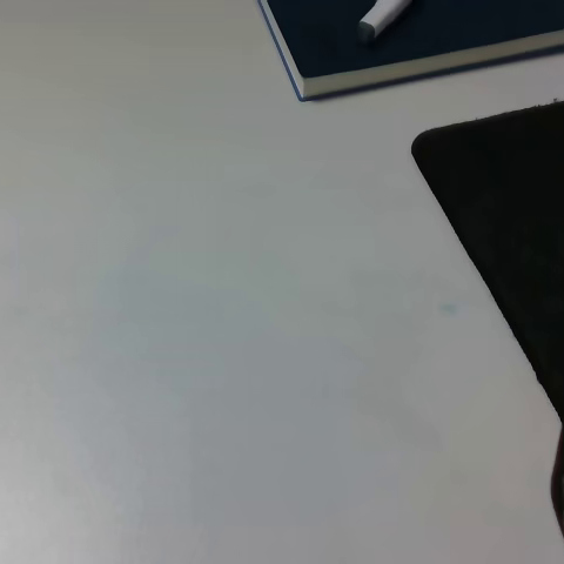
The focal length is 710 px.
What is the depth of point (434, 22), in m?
0.518
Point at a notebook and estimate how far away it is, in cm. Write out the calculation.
Location: (440, 35)
Opposite edges: (279, 49), (554, 49)
Span in the image = 554 − 279 = 275 px
Real span ≈ 20.1 cm
Distance from the camera = focal length × real span ÷ span in the image = 710 × 20.1 ÷ 275 = 51.9 cm
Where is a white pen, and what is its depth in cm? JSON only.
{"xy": [371, 29], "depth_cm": 49.9}
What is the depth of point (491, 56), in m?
0.512
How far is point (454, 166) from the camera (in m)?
0.463
